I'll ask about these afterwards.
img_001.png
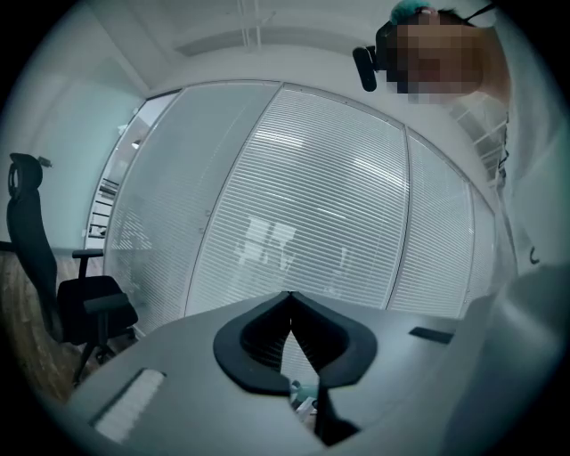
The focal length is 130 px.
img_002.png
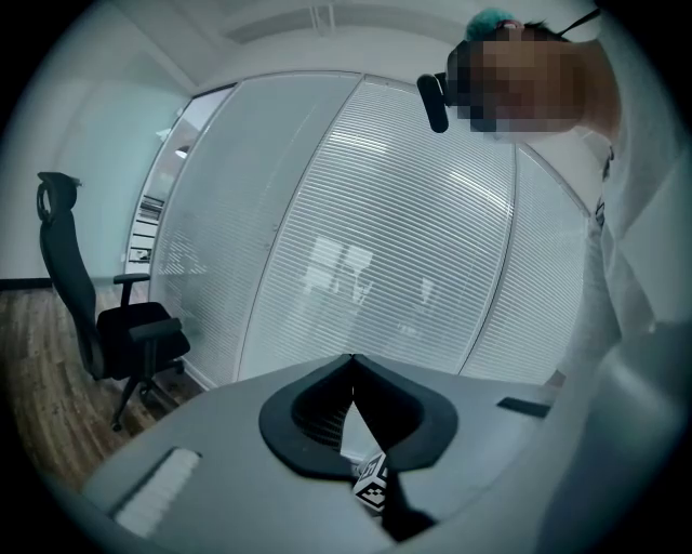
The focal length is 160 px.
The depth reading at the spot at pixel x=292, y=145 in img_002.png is 724 millimeters.
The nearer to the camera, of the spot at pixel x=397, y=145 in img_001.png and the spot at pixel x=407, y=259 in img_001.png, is the spot at pixel x=407, y=259 in img_001.png.
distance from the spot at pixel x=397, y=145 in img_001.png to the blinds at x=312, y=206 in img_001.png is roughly 868 millimeters
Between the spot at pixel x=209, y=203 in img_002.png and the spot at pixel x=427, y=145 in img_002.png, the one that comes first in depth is the spot at pixel x=427, y=145 in img_002.png.
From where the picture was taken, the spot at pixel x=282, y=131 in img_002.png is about 727 millimeters away.
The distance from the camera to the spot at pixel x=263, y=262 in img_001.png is 655 millimeters.
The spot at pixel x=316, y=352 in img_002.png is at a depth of 740 millimeters.
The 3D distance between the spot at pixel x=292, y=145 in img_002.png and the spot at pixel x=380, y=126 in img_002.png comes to 487 millimeters.
